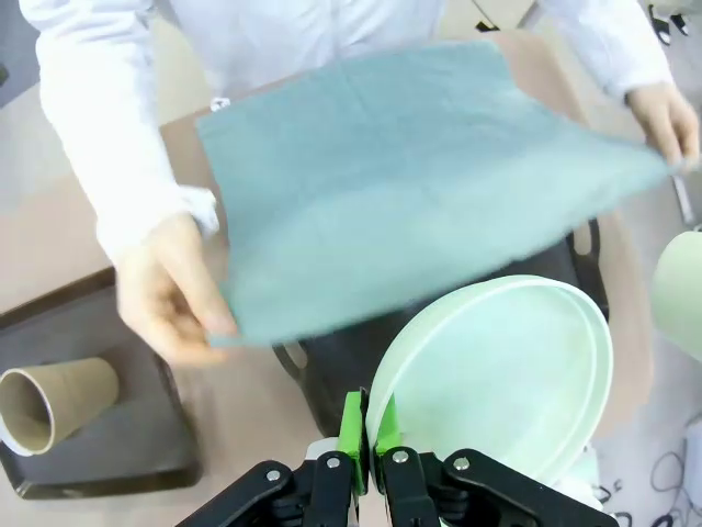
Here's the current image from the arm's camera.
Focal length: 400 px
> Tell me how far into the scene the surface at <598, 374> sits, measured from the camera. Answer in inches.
5.9 inches
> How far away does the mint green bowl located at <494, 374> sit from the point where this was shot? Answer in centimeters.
15.8 centimeters
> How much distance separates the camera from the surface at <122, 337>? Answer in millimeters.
417 millimeters
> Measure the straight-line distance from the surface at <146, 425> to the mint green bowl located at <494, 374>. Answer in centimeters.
42.2 centimeters
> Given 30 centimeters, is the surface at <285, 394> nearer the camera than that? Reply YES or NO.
NO
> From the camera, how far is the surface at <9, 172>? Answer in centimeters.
113.7 centimeters
